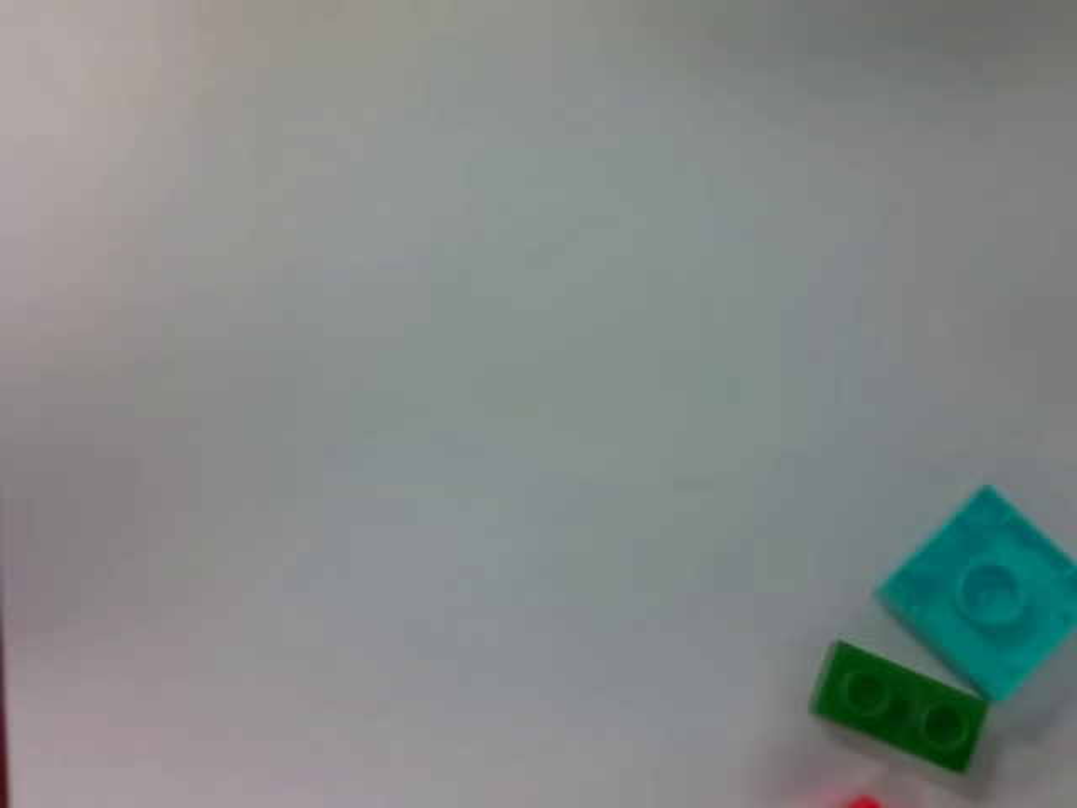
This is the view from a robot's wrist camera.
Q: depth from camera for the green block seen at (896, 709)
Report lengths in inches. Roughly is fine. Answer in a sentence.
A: The green block seen at (896, 709) appears at a camera distance of 8 inches.
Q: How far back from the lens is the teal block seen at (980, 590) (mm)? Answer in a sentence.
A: The teal block seen at (980, 590) has a depth from the camera of 215 millimeters.
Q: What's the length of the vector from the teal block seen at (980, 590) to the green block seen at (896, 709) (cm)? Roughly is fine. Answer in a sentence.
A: The Euclidean distance from the teal block seen at (980, 590) to the green block seen at (896, 709) measures 3 centimeters.
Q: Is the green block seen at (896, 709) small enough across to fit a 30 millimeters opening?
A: Yes
